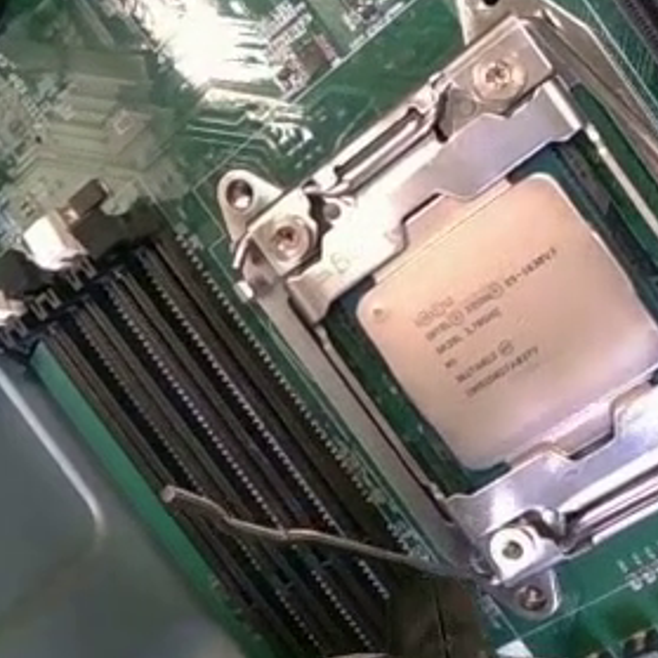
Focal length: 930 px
<question>If something were placed exactly halfway between the thin retention lever and the cpu, would it appear to the left of the thin retention lever?</question>
<answer>No</answer>
<question>To slide the thin retention lever horizontally in the image until it touches the cpu, which way does the thin retention lever move, right or left?</question>
<answer>Right</answer>
